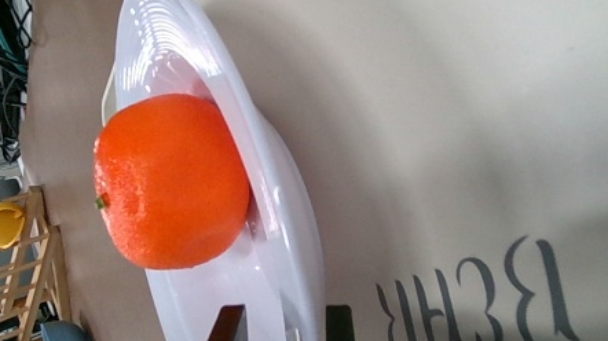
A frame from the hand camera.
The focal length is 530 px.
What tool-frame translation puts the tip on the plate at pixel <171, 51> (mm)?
left 48 mm, then up 89 mm, then forward 59 mm
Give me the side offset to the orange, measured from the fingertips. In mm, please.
left 43 mm
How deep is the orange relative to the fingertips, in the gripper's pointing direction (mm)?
37 mm
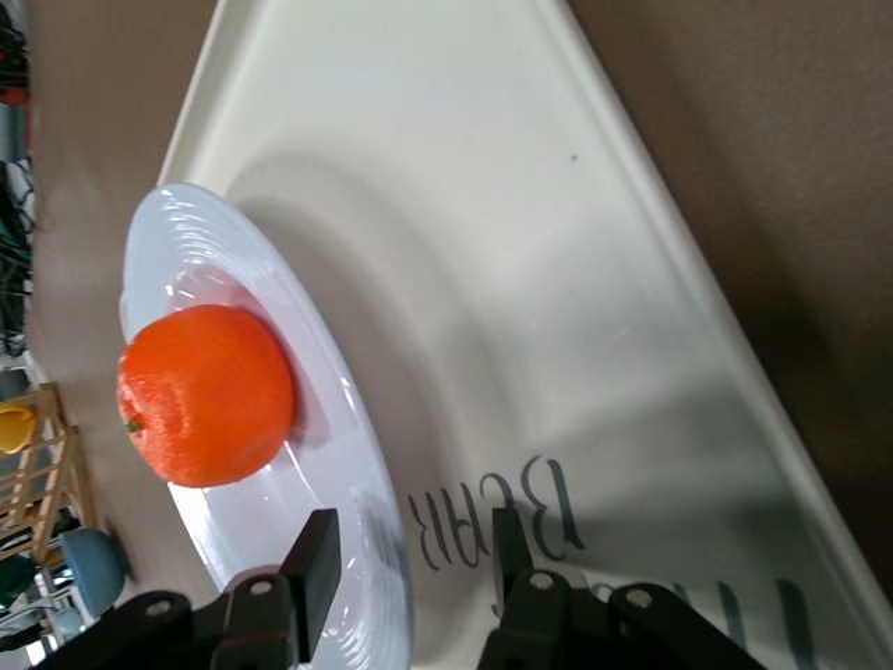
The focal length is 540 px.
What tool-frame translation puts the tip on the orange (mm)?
left 78 mm, then up 38 mm, then forward 37 mm
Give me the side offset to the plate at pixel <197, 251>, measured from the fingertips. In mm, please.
left 86 mm
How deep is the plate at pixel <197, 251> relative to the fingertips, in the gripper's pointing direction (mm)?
54 mm
